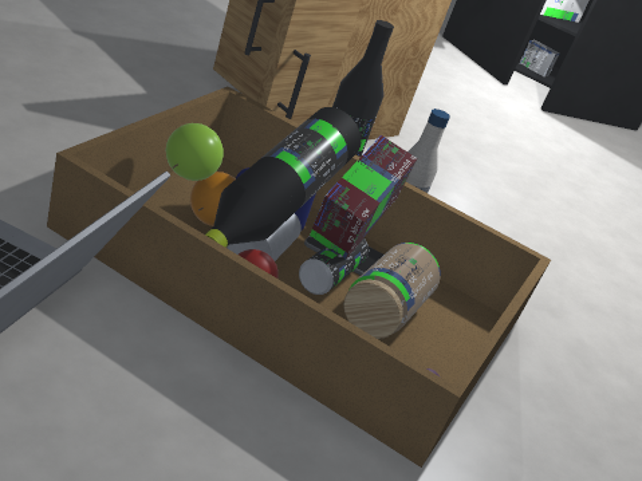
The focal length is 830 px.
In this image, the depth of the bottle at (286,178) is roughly 1.12 meters.
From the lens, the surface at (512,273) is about 1.27 meters away.
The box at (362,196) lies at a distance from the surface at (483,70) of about 1.24 meters.
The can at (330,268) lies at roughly 1.15 meters from the camera.
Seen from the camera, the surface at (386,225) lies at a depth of 1.34 meters.
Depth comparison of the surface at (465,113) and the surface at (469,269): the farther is the surface at (465,113).
